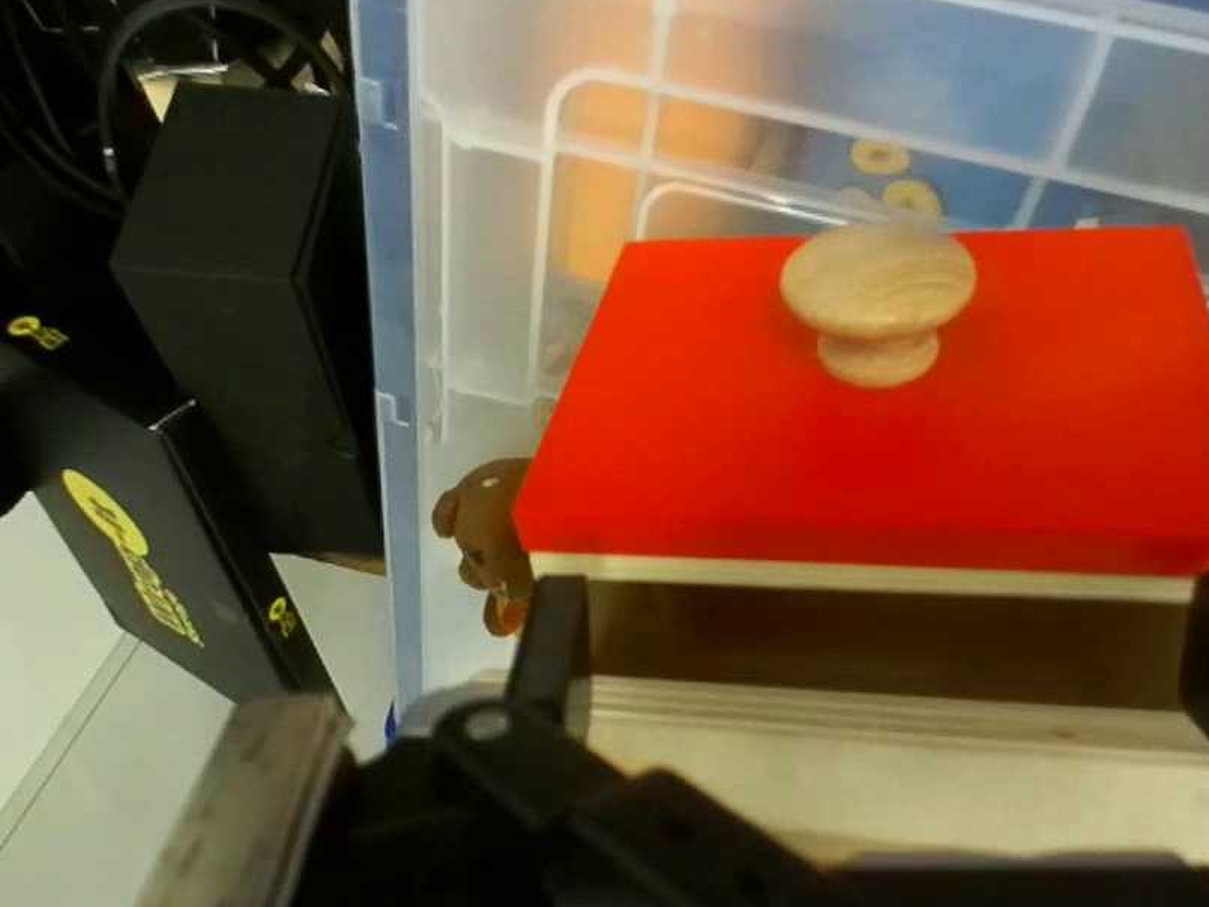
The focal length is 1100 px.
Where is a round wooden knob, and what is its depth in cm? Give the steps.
Pixel: (880, 277)
Edges: (819, 334), (963, 249)
Size in pixels = sqrt((963 - 819)**2 + (334 - 249)**2) = 167 px
Real size ~ 2.7 cm
Distance = focal length * real size / size in pixels = 1100 * 2.7 / 167 = 17.8 cm
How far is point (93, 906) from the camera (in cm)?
106.1
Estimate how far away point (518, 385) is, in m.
0.29
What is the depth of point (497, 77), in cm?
23.3
